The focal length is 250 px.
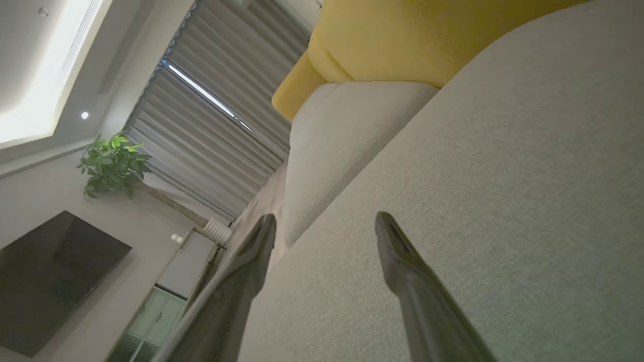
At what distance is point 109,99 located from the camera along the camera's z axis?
3.116 m

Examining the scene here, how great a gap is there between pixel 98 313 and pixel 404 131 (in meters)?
2.740

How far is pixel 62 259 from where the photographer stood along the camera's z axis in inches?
78.10

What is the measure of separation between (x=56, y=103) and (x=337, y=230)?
352.3 centimetres

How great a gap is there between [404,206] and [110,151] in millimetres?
3584

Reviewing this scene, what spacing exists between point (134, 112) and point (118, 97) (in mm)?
237

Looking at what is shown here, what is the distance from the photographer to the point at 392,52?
64.5 cm

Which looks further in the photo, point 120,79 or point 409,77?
point 120,79

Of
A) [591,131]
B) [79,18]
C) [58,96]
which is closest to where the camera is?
[591,131]

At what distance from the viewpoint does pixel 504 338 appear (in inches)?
5.47

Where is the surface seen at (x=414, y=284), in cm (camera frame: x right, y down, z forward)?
(2.7, 2.5, 7.4)

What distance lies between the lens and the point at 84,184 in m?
2.728

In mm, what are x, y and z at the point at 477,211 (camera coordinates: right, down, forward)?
(125, 9, 198)

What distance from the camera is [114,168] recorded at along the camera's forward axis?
275.3cm

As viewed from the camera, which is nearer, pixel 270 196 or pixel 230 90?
pixel 270 196

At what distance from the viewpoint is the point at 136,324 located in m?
1.836

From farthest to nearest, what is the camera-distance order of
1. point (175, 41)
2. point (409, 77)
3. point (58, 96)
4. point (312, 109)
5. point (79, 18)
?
point (175, 41) > point (58, 96) > point (79, 18) > point (312, 109) > point (409, 77)

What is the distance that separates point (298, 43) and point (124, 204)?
9.565 feet

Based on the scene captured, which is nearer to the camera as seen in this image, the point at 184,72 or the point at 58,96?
the point at 58,96

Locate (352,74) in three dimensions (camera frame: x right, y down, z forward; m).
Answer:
(0.169, -0.705, 1.369)

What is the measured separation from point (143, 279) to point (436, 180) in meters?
3.016

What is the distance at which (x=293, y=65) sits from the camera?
3245mm

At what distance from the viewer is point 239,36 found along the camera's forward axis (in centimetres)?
306.5
